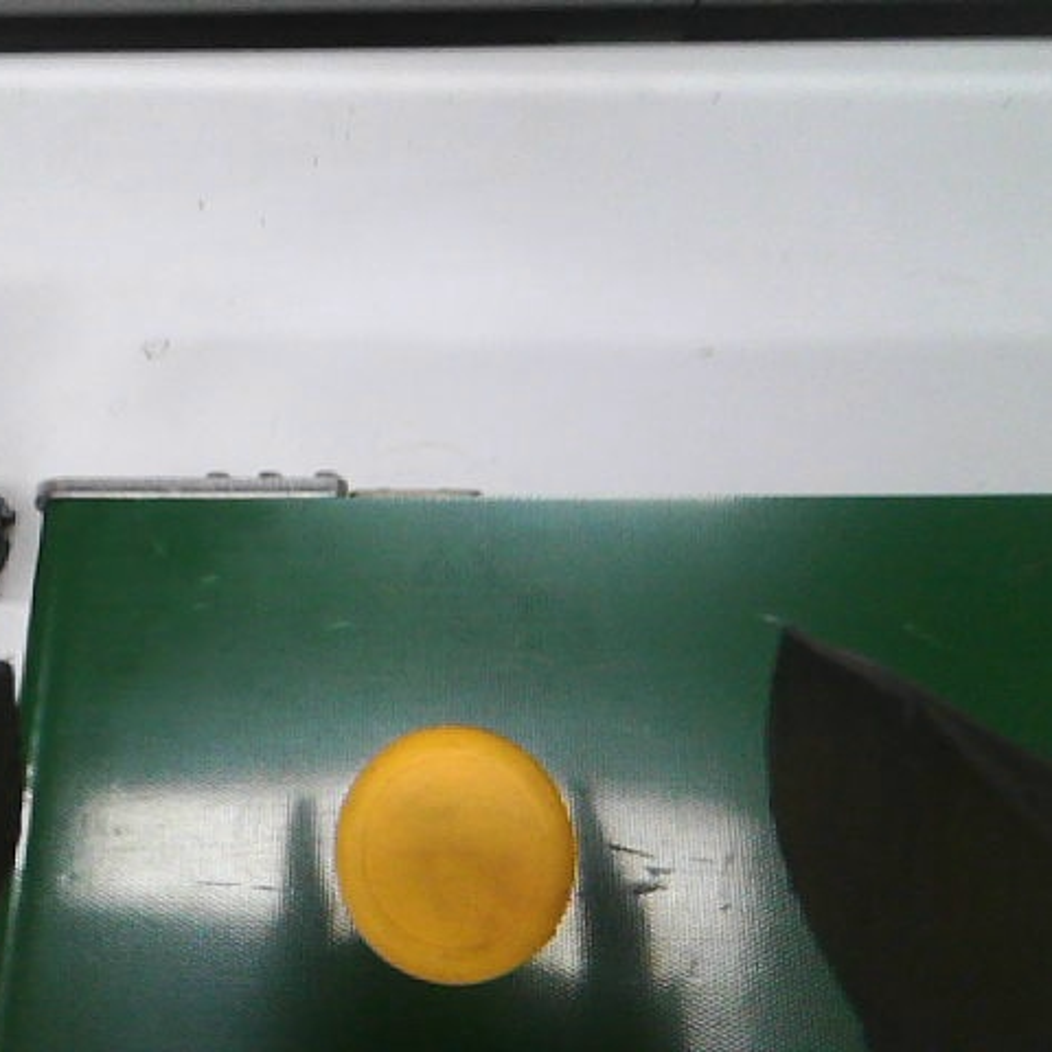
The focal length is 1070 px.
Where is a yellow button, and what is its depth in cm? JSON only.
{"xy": [456, 838], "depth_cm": 15.4}
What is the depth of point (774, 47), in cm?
38.3
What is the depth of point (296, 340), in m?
0.356
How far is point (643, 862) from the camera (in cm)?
23.2
